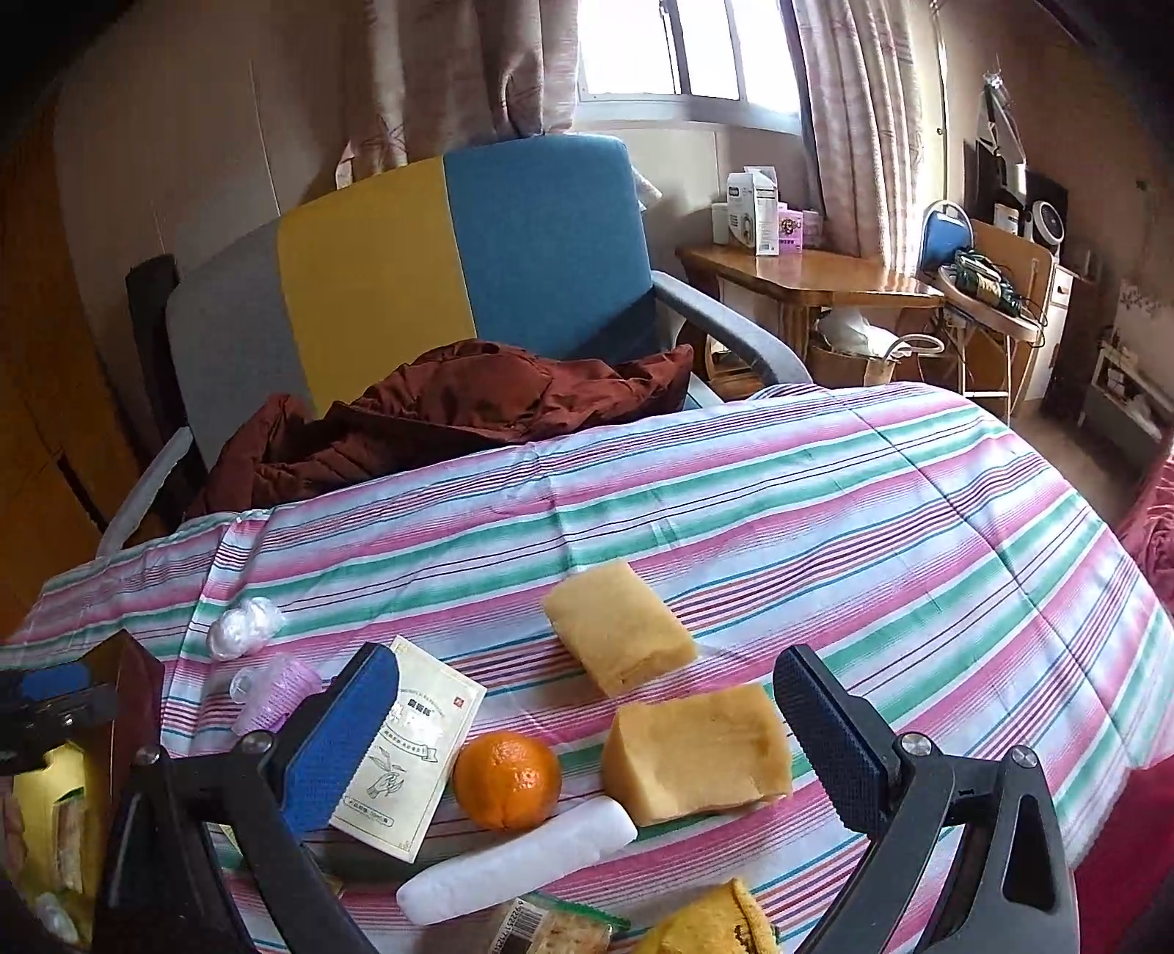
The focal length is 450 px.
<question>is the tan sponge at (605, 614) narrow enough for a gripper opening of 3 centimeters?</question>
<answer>No.</answer>
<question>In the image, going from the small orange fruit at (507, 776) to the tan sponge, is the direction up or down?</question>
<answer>Up.</answer>
